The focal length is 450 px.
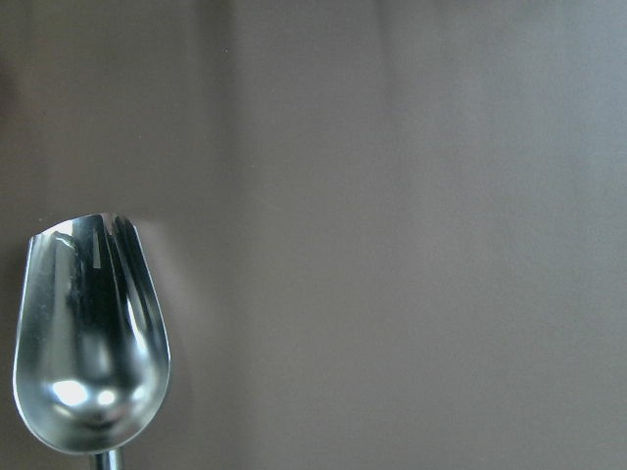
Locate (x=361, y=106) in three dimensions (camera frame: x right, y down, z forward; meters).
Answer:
(0.032, -0.086, 0.307)

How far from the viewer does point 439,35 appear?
1.002 feet

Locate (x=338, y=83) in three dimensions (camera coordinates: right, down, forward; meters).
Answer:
(0.016, -0.101, 0.306)

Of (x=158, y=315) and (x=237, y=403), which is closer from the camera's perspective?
(x=158, y=315)

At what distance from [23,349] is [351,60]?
0.278 metres

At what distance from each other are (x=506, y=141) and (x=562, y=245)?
0.266ft

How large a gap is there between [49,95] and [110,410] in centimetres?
21.3

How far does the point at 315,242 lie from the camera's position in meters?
0.310

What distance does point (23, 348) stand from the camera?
27.6cm

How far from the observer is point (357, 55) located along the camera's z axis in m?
0.306

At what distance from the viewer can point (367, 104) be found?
30.7cm

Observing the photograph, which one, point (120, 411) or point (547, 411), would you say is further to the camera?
point (547, 411)

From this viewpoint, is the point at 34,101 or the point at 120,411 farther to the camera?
the point at 34,101

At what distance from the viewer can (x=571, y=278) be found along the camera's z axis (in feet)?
1.020

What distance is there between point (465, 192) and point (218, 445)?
0.800ft

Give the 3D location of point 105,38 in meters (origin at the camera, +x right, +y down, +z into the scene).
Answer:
(-0.141, -0.132, 0.305)

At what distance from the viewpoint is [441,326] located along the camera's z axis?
0.312 metres

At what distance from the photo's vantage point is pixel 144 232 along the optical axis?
0.310 m

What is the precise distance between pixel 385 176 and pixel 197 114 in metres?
0.134

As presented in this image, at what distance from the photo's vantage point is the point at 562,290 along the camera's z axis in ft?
1.021

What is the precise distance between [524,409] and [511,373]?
0.027m
